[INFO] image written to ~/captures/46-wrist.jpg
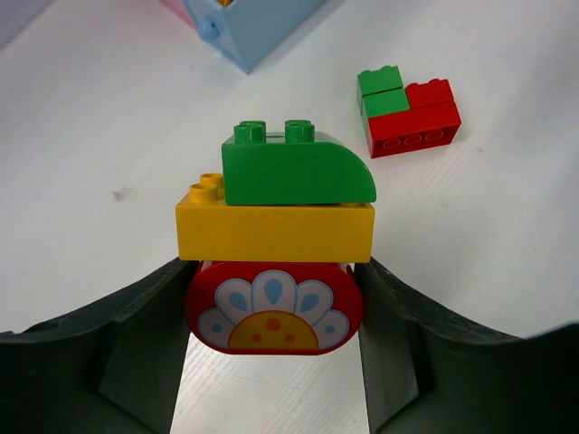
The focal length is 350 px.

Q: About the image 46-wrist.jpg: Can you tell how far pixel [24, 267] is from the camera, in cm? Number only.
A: 31.5
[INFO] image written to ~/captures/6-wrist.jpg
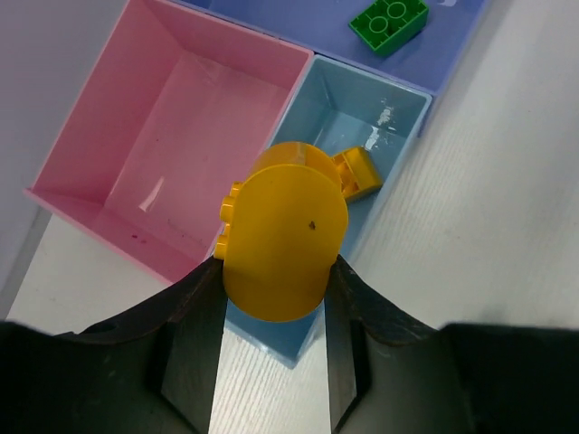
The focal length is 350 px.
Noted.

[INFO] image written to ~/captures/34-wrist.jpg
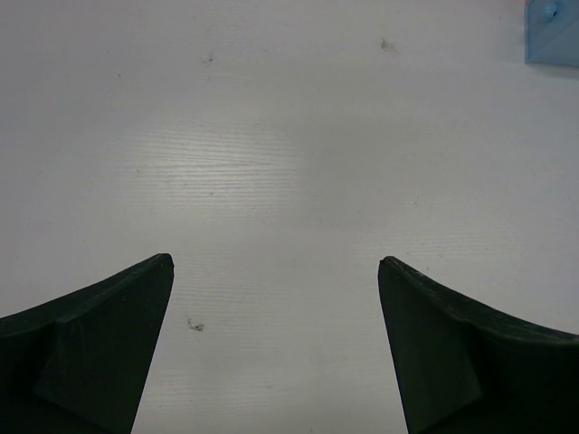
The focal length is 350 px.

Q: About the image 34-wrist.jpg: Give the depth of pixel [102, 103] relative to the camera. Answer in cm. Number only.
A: 35.7
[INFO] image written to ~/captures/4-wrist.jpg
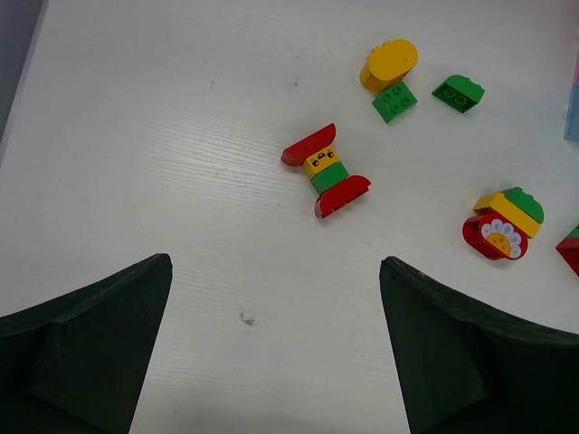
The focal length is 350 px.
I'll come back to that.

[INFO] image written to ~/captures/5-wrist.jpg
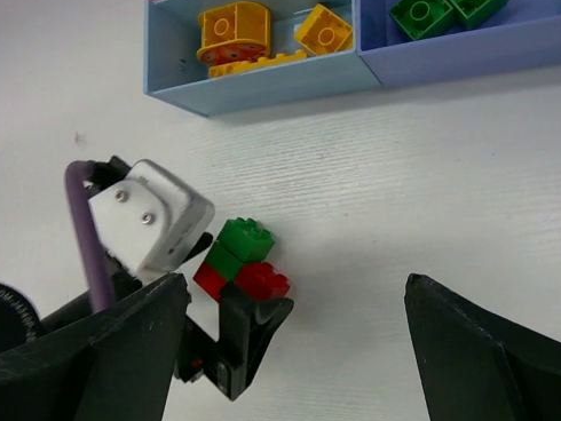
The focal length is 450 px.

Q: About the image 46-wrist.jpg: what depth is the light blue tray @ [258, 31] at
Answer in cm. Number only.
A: 30.1
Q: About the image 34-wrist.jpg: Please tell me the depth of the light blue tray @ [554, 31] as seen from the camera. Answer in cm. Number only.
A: 35.7
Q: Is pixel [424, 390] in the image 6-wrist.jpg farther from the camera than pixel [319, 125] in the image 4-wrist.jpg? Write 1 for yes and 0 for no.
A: 0
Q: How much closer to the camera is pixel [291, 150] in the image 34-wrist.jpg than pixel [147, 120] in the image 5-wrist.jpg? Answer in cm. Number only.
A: 7.6
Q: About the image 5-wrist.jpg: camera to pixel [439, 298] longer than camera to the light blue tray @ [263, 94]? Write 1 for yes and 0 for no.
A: 0
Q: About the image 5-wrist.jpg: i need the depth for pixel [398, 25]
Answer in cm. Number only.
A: 30.8
